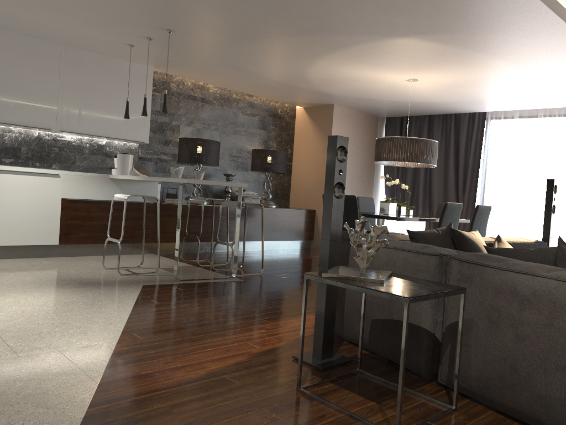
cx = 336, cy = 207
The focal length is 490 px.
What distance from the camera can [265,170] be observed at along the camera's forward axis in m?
7.85

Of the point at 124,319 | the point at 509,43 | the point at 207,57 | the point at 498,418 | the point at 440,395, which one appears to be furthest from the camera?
the point at 207,57

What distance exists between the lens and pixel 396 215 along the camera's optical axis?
19.6 feet

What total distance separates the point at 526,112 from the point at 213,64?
5.04 meters

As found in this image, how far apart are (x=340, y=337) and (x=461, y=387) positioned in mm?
1062

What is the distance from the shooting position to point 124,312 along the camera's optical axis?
3.45 meters

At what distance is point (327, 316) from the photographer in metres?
2.72

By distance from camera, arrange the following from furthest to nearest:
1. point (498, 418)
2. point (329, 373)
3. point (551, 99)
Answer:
point (551, 99) → point (329, 373) → point (498, 418)

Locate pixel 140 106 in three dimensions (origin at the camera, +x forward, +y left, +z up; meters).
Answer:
(6.50, 2.62, 1.35)

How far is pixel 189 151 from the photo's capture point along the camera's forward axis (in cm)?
691

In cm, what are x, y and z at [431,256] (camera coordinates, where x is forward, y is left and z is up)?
(257, -50, -26)

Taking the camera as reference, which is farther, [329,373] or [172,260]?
[172,260]

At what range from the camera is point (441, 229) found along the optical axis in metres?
3.60

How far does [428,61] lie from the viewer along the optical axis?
5365mm

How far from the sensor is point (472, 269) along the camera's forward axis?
2.35 m

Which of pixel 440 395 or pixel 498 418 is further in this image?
pixel 440 395

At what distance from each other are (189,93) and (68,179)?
2411 millimetres

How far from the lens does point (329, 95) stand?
7571 millimetres

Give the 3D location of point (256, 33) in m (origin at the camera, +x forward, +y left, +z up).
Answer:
(4.86, 0.79, 1.74)

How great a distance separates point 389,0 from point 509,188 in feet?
16.8

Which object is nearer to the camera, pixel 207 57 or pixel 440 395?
pixel 440 395

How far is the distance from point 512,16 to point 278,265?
3.89m

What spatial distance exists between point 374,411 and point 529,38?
12.2 ft
